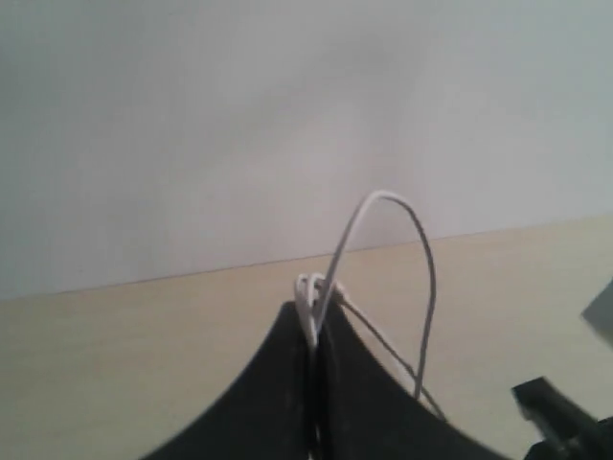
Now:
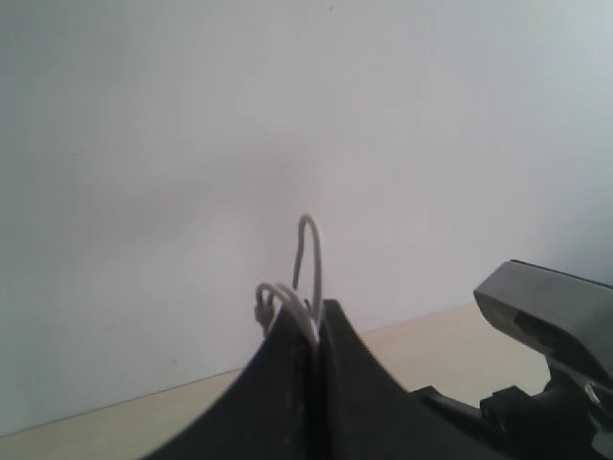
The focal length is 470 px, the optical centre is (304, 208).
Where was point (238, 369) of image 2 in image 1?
[333, 257]
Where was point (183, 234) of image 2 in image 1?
[290, 113]
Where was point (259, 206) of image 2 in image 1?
[373, 89]
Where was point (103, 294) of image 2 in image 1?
[210, 167]
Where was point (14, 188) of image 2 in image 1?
[128, 46]
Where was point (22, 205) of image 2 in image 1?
[135, 66]
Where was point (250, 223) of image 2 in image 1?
[361, 108]
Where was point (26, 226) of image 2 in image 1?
[139, 89]
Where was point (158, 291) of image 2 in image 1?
[262, 171]
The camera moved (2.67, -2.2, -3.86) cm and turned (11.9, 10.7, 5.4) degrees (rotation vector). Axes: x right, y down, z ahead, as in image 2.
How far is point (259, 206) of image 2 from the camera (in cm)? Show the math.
In image 1: (373, 89)
Lens distortion: small
Corrected for the turn = (373, 89) rotated by (-11.9, -10.7, -5.4) degrees = (277, 188)
Parallax in x = 277 - 259 = 18 px
Pixels from centre = 277 - 304 = -27 px
Depth = (focal length × move right - pixels from centre × move ahead) / parallax = (470 × 2.67 - (-27) × (-3.86)) / 18 = (1254.9 - 104.22) / 18 = 1150.68 / 18 = 63.9 cm
